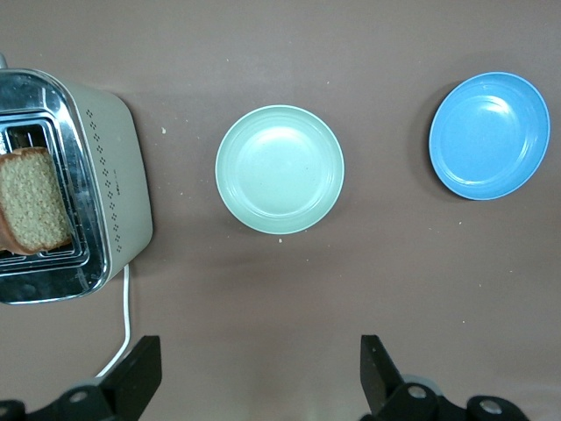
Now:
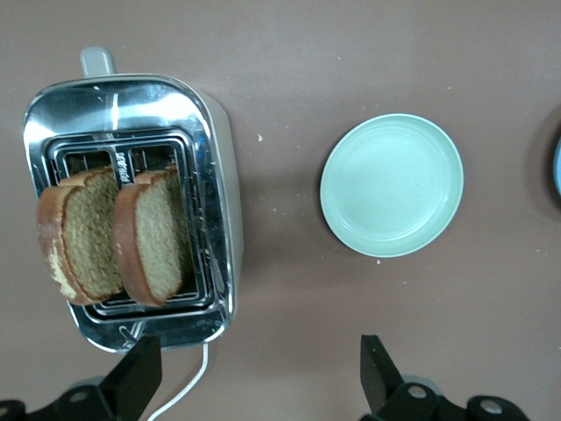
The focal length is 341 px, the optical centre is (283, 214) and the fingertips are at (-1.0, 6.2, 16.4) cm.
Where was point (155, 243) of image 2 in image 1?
[25, 202]
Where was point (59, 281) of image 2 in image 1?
out of view
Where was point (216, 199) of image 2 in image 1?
[81, 168]
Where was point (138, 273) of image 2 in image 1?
[0, 221]
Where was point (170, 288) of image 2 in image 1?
[44, 243]
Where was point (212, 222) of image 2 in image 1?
[79, 187]
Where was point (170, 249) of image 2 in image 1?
[47, 211]
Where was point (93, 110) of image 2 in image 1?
out of view
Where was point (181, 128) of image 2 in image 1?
[46, 110]
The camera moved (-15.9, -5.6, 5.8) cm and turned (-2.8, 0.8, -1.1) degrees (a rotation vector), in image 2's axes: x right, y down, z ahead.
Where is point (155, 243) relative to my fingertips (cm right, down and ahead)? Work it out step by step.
Match in image 1: (25, 202)
Lens distortion: small
Without the rotation = (25, 202) rotated by (2.8, -0.8, 1.1) degrees = (17, 180)
Parallax in x = 17 - 155 = -138 px
Pixels from centre = 17 - 283 = -266 px
Depth = (focal length * move right - pixels from centre * move ahead) / parallax = (341 * (-15.9) - (-266) * 5.8) / (-138) = (-5421.9 - (-1542.8)) / (-138) = -3879.1 / (-138) = 28.1 cm
Right of the camera = (x - centre x) * depth / focal length = (155 - 283) * 28.1 / 341 = -10.5 cm
Down from the camera = (y - centre y) * depth / focal length = (243 - 214) * 28.1 / 341 = 2.4 cm
From the fingertips = (right, down, depth) - fingertips = (-10.5, 2.4, 28.1) - (-1.0, 6.2, 16.4) = (-9.5, -3.8, 11.7) cm
Between the fingers? no
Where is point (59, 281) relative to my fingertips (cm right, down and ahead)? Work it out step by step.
Match in image 1: out of view, so can't triangulate
Depth ≈ 25.1 cm
Right of the camera ≈ -16.7 cm
Down from the camera ≈ 5.1 cm
From the fingertips = (right, down, depth) - fingertips = (-16.7, 5.1, 25.1) - (-1.0, 6.2, 16.4) = (-15.7, -1.1, 8.7) cm
Between the fingers? no
